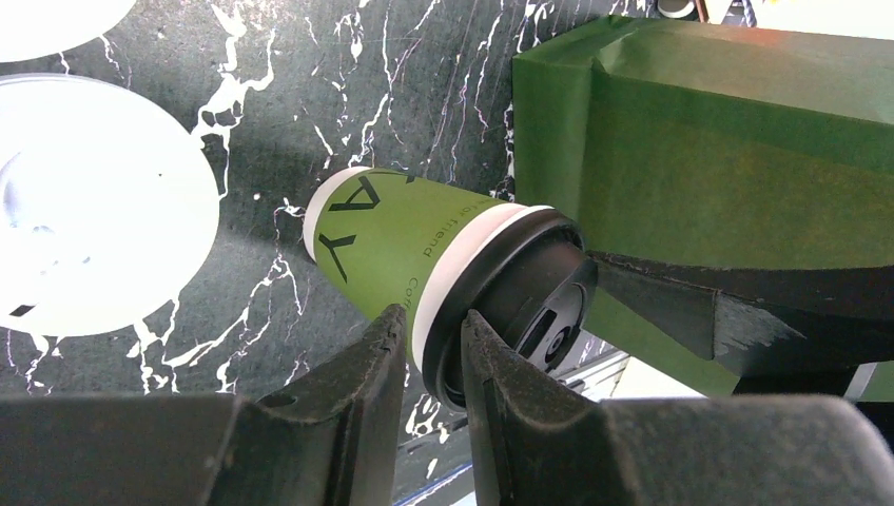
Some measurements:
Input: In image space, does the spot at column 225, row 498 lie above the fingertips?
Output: no
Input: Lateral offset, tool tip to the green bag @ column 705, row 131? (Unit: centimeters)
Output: 13.3 cm to the right
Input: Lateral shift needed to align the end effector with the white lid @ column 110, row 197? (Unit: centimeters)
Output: 10.9 cm to the left
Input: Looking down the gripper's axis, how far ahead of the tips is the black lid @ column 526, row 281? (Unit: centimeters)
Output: 0.7 cm
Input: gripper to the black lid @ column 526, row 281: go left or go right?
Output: right
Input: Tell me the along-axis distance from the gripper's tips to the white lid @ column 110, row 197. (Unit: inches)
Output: 1.2 in
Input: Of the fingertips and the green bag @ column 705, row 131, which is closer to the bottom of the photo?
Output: the fingertips
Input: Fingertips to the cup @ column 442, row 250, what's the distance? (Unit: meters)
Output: 0.022 m
